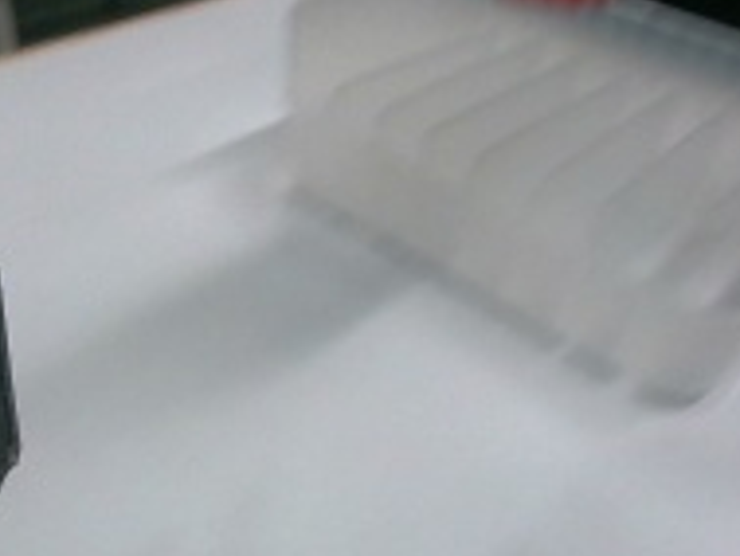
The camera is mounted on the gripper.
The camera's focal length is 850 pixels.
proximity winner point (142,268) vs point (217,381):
Point (217,381).
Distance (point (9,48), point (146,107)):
60 inches.
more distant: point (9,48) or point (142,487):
Point (9,48).
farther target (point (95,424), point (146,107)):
Point (146,107).
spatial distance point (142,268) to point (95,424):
3 inches.
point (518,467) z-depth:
12 inches.
